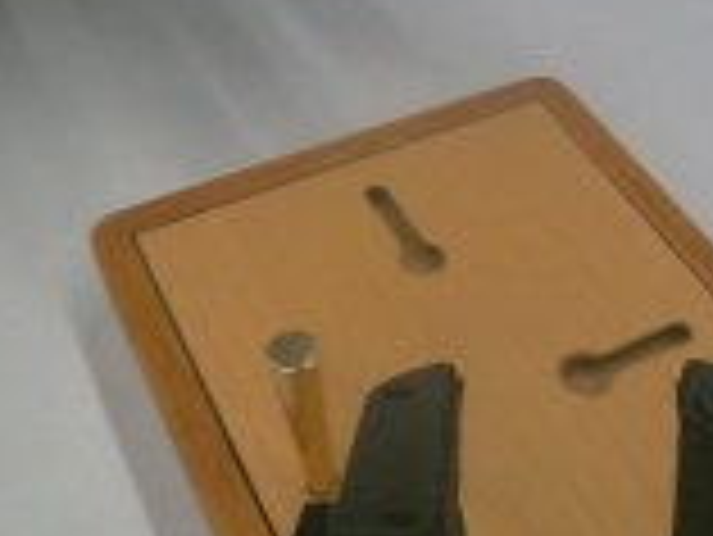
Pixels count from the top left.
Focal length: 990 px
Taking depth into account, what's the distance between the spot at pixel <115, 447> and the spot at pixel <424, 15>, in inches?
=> Roughly 6.4 in in a straight line.
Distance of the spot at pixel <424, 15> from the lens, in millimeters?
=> That's 305 mm.
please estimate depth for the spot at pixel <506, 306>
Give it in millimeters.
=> About 220 mm from the camera.
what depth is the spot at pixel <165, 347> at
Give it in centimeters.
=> Looks like 21.9 cm.
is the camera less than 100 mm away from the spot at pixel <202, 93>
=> No.
